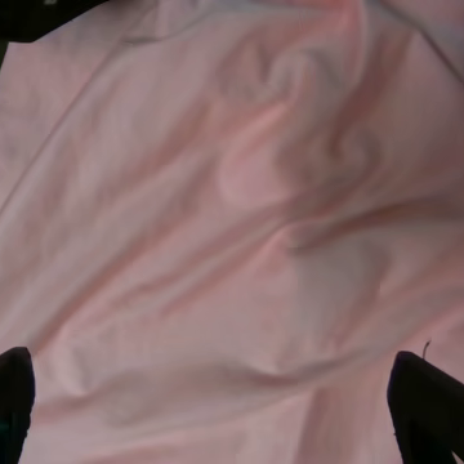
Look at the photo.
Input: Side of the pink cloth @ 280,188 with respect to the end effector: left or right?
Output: Right
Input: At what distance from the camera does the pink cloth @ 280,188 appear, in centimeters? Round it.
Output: Approximately 24 cm
